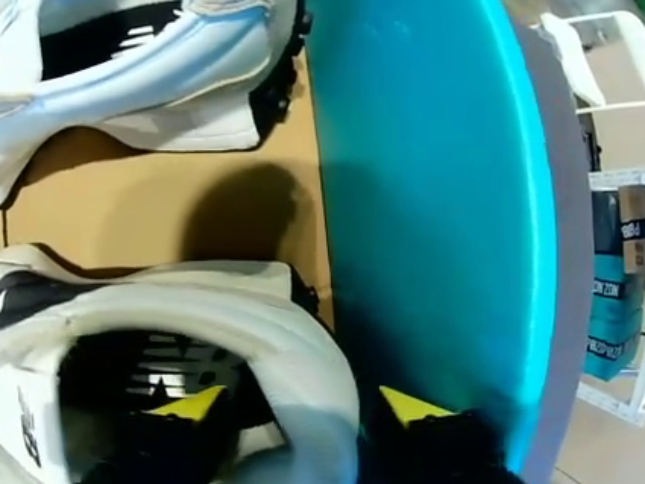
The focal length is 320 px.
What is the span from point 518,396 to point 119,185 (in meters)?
0.20

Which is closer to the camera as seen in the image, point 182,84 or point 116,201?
point 182,84

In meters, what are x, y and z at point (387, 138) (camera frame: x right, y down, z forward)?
(0.022, -0.035, 0.103)

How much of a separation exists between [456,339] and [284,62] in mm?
126

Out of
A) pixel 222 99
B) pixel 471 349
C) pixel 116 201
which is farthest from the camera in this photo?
pixel 116 201

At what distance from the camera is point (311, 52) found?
0.17 meters

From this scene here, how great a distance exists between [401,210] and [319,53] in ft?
0.36

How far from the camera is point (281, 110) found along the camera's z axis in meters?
0.16

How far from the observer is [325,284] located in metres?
0.18

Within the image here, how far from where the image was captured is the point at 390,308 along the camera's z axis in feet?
0.38

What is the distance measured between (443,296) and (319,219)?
0.11 meters

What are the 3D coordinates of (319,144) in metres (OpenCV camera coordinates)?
(-0.001, -0.056, 0.177)

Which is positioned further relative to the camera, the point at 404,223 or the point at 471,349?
the point at 404,223

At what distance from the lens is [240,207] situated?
168mm

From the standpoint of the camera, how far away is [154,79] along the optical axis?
0.08 meters

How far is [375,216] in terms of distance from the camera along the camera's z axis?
121 mm

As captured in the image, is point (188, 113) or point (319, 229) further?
point (319, 229)

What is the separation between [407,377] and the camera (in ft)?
0.35

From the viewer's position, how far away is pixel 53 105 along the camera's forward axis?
0.07 m

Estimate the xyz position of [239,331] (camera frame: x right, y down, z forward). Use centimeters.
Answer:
(-2.2, 2.3, 8.0)

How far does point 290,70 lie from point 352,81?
0.04 metres

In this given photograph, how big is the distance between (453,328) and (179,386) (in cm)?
11.1

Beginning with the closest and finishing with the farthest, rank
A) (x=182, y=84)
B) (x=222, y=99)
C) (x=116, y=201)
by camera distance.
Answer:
(x=182, y=84) → (x=222, y=99) → (x=116, y=201)
